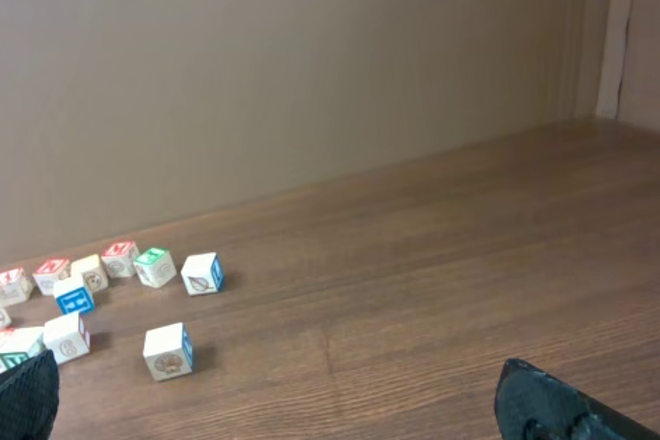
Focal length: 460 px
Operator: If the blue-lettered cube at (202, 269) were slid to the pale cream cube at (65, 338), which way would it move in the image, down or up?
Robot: down
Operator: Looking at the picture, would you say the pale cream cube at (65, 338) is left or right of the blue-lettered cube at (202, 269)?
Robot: left
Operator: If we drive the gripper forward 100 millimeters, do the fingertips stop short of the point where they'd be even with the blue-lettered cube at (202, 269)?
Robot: Yes.
